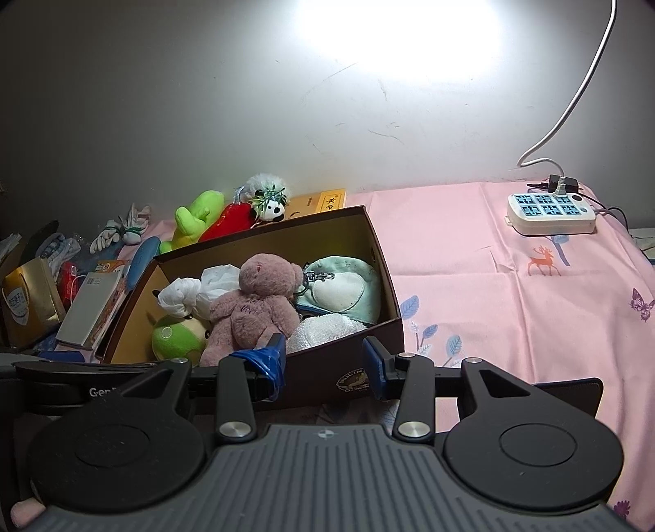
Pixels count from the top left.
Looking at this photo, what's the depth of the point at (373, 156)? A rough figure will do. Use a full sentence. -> From where the picture was taken, the point at (373, 156) is about 24 in away.
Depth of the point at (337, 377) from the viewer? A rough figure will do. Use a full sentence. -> In camera coordinates, the point at (337, 377) has a depth of 10 in.
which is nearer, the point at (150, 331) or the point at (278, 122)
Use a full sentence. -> Of the point at (150, 331) and the point at (278, 122), the lower depth value goes to the point at (150, 331).
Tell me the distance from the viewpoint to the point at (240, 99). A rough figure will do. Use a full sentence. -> Relative to the camera, the point at (240, 99) sits at a depth of 22 in.
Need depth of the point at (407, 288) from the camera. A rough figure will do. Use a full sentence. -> As far as I can tell, the point at (407, 288) is 16 in from the camera.
